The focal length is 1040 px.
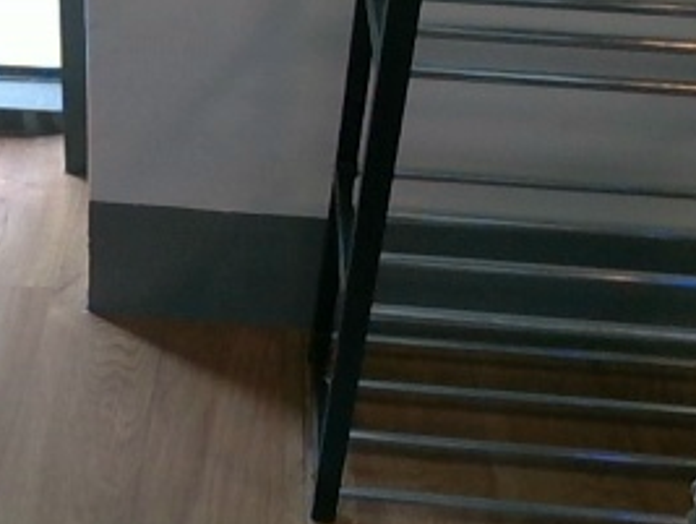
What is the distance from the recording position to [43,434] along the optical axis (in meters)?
0.774

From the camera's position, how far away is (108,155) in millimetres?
825

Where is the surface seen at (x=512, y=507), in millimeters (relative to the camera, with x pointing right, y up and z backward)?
(112, -171, -756)

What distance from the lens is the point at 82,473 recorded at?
747mm

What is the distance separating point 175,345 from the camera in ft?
2.884

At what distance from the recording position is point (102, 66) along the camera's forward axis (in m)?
0.781

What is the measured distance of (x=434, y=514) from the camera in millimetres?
757

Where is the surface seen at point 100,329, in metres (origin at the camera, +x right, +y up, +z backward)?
(-0.215, -0.059, -0.887)

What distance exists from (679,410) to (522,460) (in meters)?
0.132

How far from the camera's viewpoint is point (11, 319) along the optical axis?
89.0 cm

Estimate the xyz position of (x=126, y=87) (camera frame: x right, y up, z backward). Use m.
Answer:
(-0.171, 0.135, -0.789)

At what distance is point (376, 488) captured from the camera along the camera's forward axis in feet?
2.521

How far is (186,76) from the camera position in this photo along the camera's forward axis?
30.81 inches
